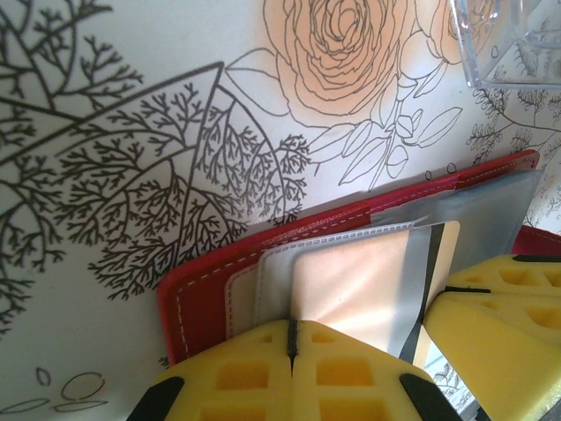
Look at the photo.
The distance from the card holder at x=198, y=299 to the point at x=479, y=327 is 81 mm.
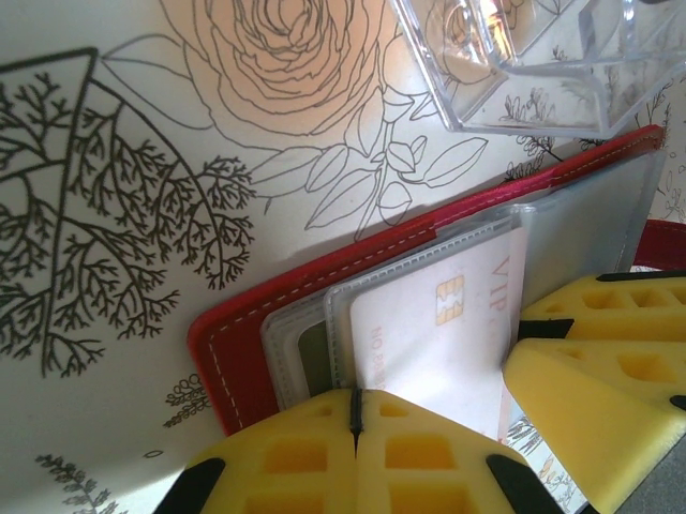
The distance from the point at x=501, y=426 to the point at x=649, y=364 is 57 mm.
